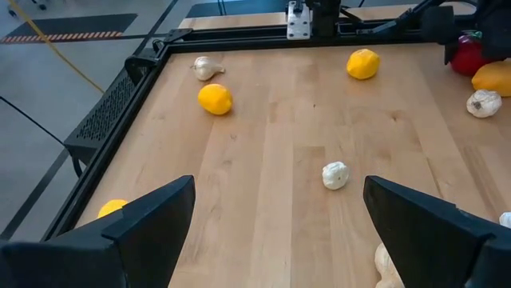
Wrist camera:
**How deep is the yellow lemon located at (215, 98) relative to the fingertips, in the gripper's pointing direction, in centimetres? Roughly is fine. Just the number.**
34

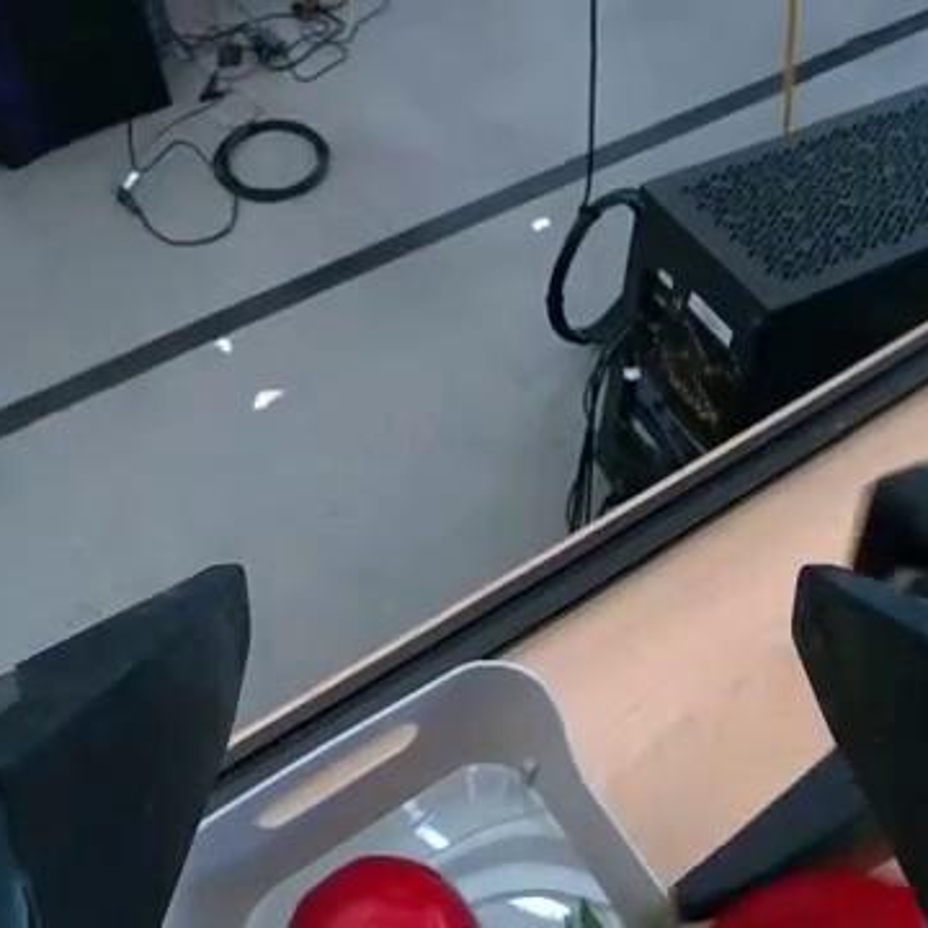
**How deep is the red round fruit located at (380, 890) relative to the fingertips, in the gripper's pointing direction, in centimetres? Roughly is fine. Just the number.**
11

